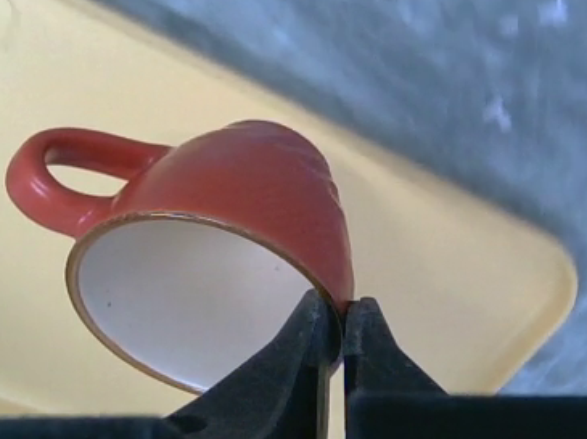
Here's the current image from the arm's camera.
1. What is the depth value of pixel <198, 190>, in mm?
roughly 132 millimetres
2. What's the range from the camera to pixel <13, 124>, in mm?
roughly 254 millimetres
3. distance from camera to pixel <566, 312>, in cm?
roughly 26.2 centimetres
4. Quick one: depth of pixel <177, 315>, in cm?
roughly 17.1 centimetres
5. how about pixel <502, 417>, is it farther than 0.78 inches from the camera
yes
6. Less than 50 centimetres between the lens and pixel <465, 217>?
yes
